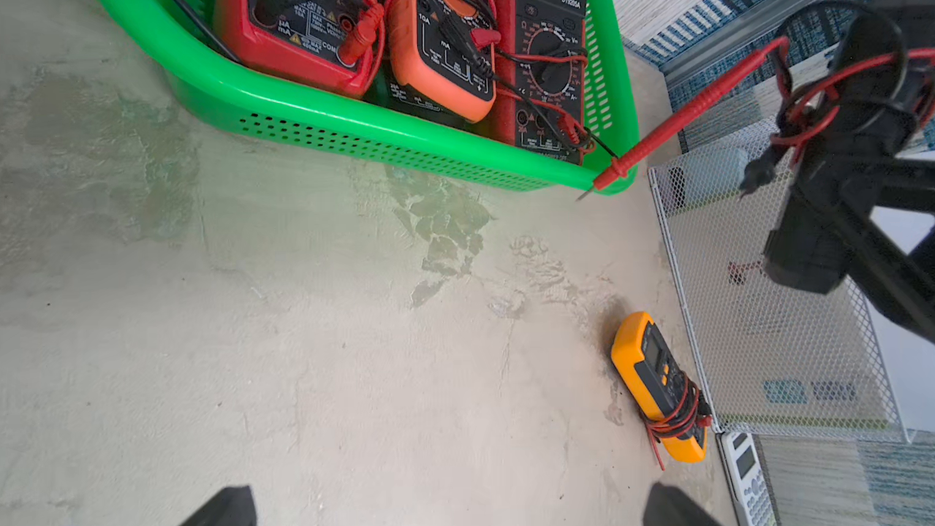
**Is the statement 'the yellow multimeter seen at 658,387 is to the right of the gripper, as the camera sees it' true or false?**
True

**Using screen coordinates where y increases downward, is the dy needed to move a cursor from the black multimeter seen at 857,89 to the yellow multimeter seen at 658,387 positive or negative?**
Positive

